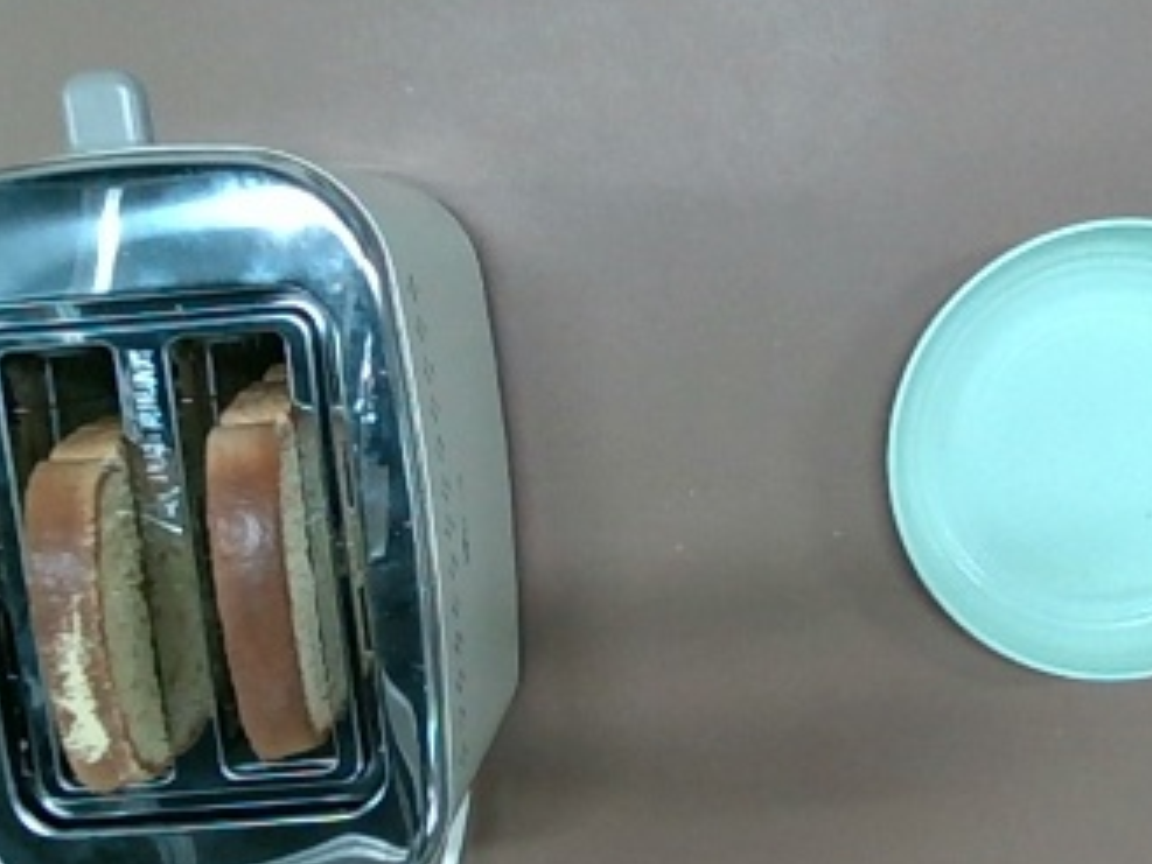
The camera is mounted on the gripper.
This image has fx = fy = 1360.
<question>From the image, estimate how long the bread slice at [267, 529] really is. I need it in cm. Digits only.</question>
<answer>11.2</answer>
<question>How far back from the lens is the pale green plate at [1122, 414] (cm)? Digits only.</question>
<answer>59.1</answer>
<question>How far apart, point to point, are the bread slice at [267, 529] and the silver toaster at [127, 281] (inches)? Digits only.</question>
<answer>3.6</answer>
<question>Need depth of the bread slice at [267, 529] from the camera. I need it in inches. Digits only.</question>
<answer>14.8</answer>
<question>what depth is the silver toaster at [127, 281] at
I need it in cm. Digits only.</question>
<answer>40.1</answer>
